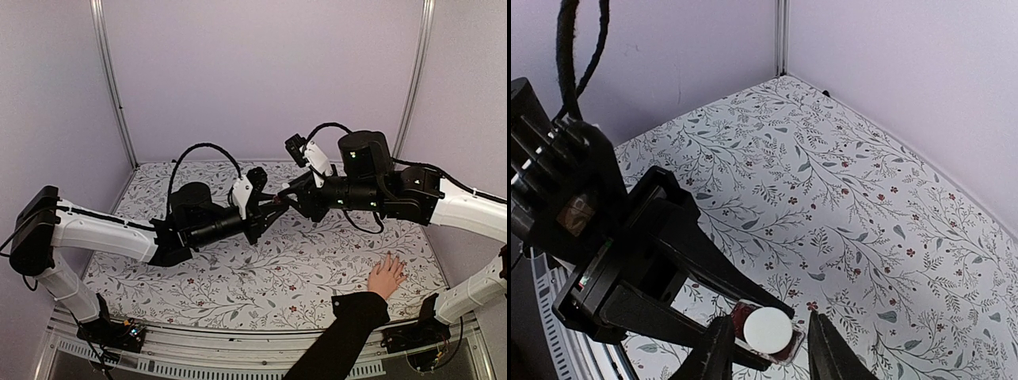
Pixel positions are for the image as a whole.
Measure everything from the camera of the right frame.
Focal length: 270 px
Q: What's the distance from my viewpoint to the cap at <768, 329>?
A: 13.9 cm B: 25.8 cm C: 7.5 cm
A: C: 7.5 cm
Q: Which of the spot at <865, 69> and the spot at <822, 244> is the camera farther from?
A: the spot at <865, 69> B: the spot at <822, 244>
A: A: the spot at <865, 69>
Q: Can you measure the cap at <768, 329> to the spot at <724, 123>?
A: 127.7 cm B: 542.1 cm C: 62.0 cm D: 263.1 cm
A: C: 62.0 cm
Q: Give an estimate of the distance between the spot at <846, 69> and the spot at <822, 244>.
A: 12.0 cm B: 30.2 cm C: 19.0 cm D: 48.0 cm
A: D: 48.0 cm
